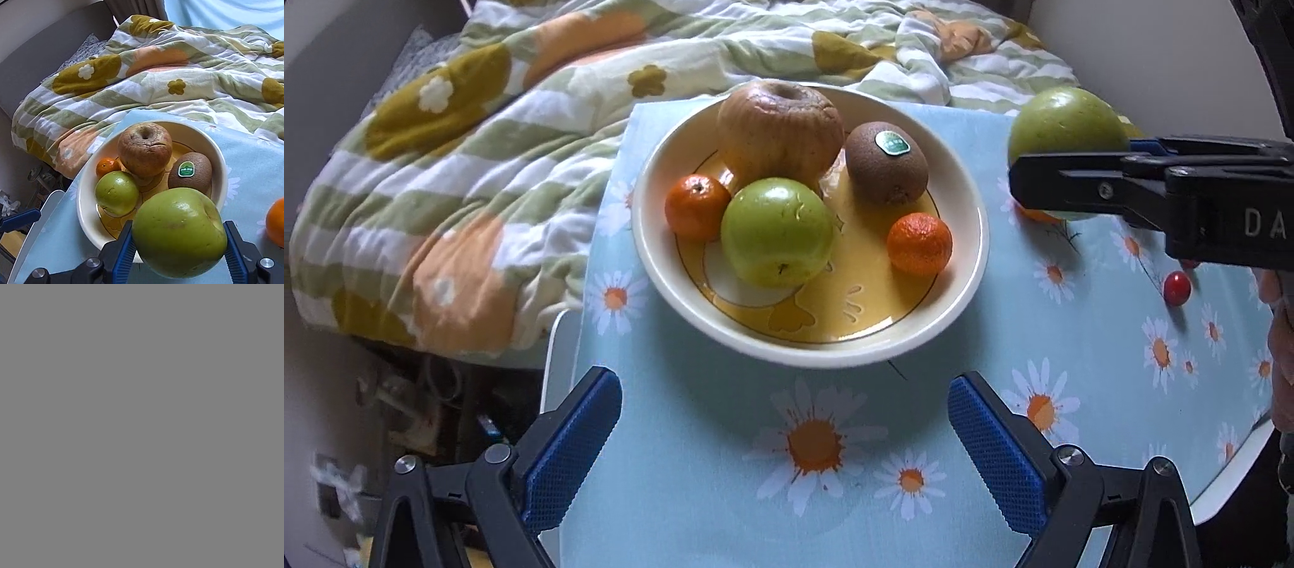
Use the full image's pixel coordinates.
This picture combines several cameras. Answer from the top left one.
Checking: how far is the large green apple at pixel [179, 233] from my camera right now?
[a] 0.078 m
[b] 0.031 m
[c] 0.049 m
[a] 0.078 m
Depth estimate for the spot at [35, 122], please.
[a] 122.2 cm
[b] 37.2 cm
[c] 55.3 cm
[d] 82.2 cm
[d] 82.2 cm
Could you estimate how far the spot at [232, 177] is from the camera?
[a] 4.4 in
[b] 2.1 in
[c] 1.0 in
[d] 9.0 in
[d] 9.0 in
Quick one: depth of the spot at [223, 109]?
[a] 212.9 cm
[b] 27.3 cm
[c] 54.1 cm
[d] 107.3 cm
[c] 54.1 cm
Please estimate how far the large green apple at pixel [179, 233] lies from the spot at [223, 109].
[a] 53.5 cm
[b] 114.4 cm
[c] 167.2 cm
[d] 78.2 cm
[a] 53.5 cm
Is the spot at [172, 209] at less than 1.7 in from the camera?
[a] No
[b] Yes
[a] No
